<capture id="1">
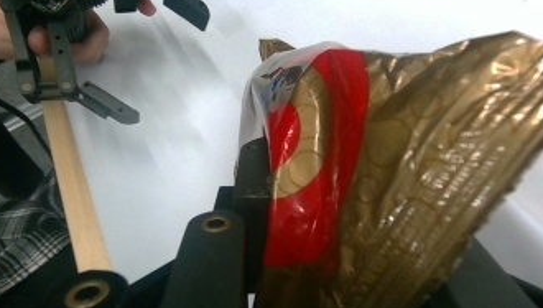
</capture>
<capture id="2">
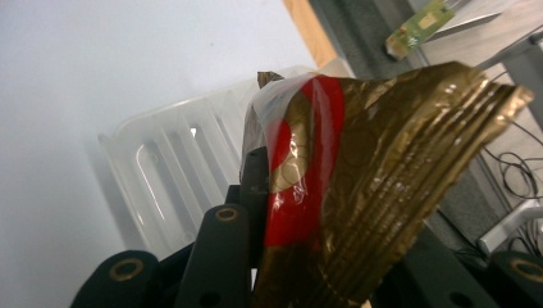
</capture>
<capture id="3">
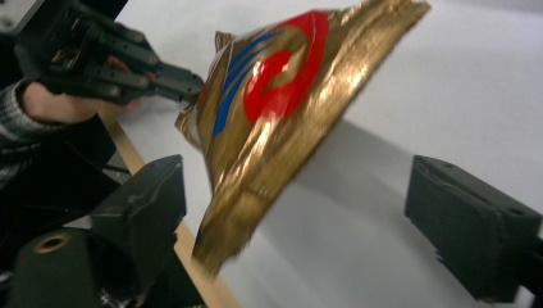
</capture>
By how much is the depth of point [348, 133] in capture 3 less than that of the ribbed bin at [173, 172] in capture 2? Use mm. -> 128mm
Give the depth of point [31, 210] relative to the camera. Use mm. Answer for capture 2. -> about 243mm
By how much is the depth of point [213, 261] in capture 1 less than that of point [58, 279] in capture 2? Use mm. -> 171mm
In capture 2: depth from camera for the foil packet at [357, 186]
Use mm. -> about 60mm
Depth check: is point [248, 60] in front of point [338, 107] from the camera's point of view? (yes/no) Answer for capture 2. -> no
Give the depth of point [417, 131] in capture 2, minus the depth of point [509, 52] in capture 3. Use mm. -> -74mm
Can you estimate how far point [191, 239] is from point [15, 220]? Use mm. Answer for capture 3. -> about 336mm
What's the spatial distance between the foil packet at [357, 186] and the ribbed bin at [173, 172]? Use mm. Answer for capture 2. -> about 259mm
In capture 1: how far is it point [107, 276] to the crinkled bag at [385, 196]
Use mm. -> about 52mm
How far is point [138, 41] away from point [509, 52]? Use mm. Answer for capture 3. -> about 249mm
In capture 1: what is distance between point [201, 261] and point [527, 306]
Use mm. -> about 54mm
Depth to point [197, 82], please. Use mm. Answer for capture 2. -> about 325mm
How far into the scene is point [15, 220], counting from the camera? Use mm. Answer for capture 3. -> about 373mm
